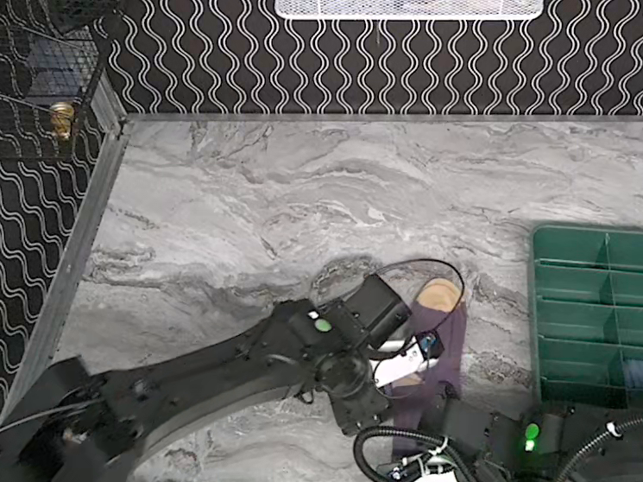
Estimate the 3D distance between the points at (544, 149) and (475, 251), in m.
0.267
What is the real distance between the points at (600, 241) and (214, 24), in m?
0.731
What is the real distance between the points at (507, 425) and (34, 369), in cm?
72.5
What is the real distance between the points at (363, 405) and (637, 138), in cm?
75.7
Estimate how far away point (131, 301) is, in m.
0.994
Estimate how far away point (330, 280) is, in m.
1.010
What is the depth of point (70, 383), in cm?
45.0
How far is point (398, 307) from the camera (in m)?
0.686
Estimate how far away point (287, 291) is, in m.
1.000
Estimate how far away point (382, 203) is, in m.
1.107
